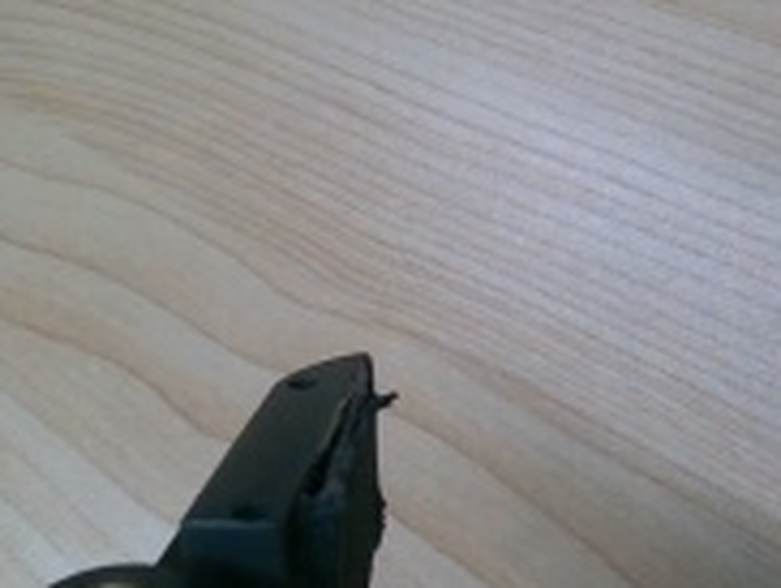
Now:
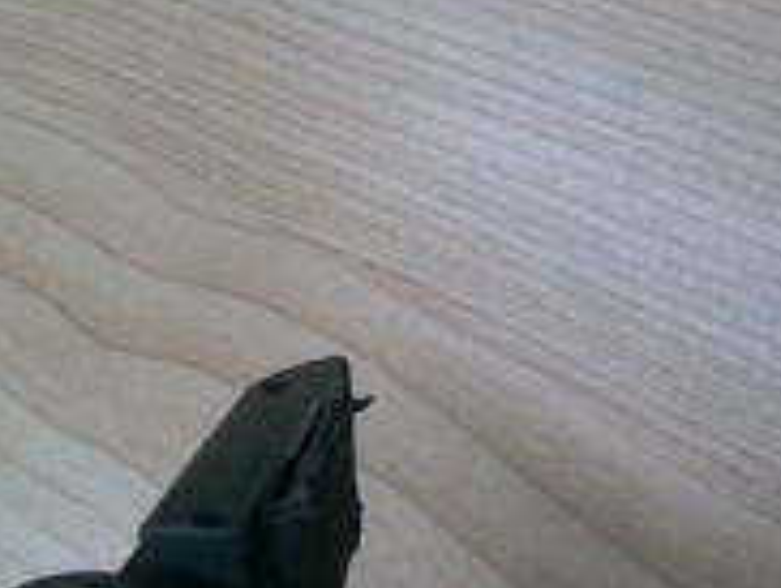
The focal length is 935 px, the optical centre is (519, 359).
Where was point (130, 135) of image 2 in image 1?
[228, 216]
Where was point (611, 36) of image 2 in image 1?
[717, 132]
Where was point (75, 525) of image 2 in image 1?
out of view
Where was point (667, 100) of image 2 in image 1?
[776, 201]
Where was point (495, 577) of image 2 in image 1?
out of view
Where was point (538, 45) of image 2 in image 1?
[642, 138]
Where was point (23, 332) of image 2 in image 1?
[122, 415]
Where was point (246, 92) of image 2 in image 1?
[345, 176]
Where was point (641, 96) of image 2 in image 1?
[749, 196]
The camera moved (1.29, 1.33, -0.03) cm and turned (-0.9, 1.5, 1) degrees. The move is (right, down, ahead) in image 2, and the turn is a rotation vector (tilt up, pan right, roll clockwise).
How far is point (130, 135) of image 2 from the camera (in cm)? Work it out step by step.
Same point in image 1: (228, 216)
Lens distortion: small
Corrected for the turn = (228, 216) rotated by (0.9, -1.5, -1) degrees = (198, 205)
Parallax in y = 205 - 135 = 70 px
Pixels from centre = 205 - 359 = -154 px
Depth = (focal length * move down - pixels from centre * move ahead) / parallax = (935 * 1.33 - (-154) * (-0.03)) / 70 = (1243.55 - 4.62) / 70 = 1238.93 / 70 = 17.7 cm
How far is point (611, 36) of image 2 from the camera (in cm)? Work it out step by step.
Same point in image 1: (717, 132)
Lens distortion: small
Corrected for the turn = (717, 132) rotated by (0.9, -1.5, -1) degrees = (688, 114)
Parallax in y = 114 - 36 = 78 px
Pixels from centre = 114 - 359 = -245 px
Depth = (focal length * move down - pixels from centre * move ahead) / parallax = (935 * 1.33 - (-245) * (-0.03)) / 78 = (1243.55 - 7.35) / 78 = 1236.2 / 78 = 15.8 cm
